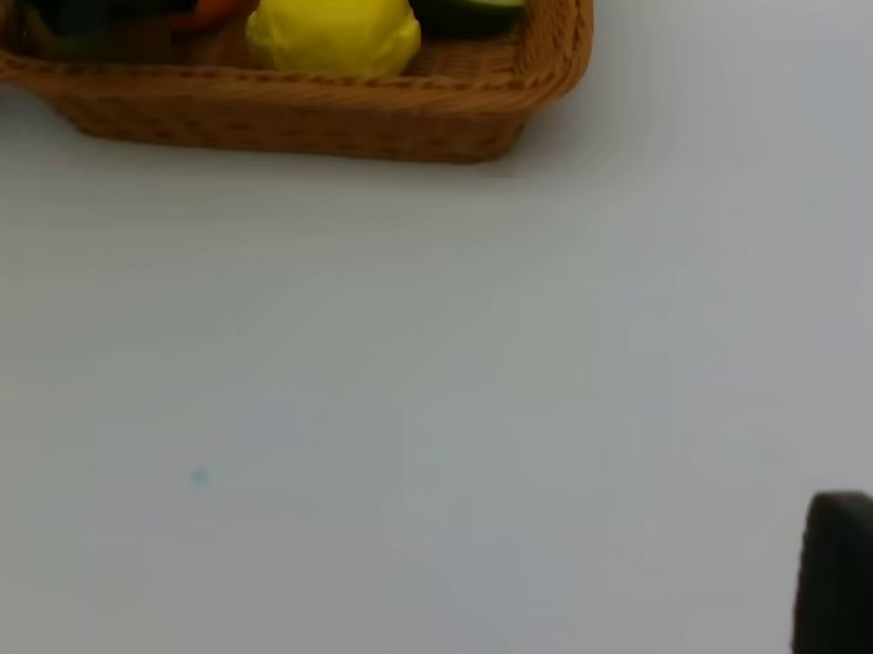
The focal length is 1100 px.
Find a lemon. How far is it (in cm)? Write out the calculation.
Location: (339, 17)
Edge pixels: (250, 17), (414, 17)
Apparent size = 414 - 250 = 164 px
Actual size ≈ 8.1 cm
Distance = focal length × actual size / apparent size = 1100 × 8.1 / 164 = 54.3 cm
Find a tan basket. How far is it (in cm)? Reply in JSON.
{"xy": [462, 105], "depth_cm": 48.7}
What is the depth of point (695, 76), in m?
0.59
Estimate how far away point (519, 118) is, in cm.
50.9
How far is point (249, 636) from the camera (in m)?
0.39
